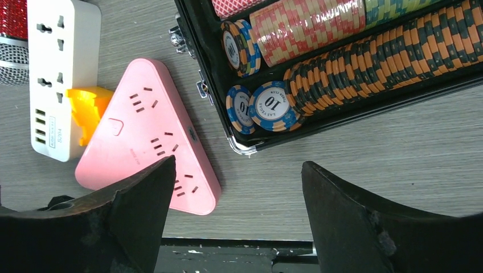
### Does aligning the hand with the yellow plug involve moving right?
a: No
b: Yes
a

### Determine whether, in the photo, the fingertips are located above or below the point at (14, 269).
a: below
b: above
b

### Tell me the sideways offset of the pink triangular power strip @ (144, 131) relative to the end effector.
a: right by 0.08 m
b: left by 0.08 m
b

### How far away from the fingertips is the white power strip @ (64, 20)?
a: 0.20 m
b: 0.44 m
a

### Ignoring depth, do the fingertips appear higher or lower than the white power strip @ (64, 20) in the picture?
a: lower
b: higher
a

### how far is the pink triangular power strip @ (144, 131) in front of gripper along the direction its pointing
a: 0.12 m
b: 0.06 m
b

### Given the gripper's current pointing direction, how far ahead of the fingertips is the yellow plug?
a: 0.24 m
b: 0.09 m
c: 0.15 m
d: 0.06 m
b

